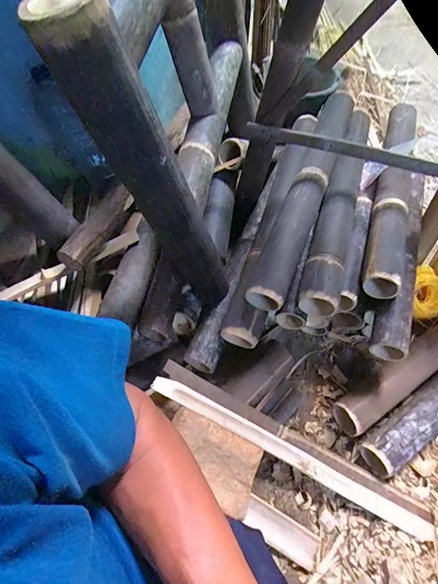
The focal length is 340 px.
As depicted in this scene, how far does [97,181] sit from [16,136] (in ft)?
0.728

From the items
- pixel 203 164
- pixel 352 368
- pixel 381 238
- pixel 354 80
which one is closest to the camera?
pixel 203 164

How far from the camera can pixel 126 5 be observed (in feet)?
1.015

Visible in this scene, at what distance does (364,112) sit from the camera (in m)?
0.840

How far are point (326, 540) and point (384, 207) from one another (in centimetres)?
60.4

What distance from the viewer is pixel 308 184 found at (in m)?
0.671

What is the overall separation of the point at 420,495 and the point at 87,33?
0.803 metres

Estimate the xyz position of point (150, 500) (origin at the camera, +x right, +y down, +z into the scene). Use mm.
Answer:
(-55, 166, 273)

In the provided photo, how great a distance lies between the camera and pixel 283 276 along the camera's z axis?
23.94 inches

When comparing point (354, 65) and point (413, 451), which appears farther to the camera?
point (354, 65)

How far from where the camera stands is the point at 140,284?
2.080 feet

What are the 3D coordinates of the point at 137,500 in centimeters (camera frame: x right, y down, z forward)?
(-6.5, 16.8, 27.5)

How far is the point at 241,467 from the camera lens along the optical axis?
1.854 feet

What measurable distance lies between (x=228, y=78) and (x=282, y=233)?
0.302 metres

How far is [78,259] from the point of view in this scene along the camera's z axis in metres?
0.647

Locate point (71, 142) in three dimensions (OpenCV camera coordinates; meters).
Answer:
(-0.191, -0.194, 0.442)

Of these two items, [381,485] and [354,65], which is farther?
[354,65]

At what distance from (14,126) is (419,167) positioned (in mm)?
631

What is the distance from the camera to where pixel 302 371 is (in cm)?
72.8

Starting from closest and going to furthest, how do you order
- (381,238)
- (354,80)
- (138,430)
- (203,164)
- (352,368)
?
(138,430)
(203,164)
(381,238)
(352,368)
(354,80)

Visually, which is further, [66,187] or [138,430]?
[66,187]

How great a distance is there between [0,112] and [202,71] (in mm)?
329

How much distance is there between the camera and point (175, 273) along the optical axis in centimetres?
66.4
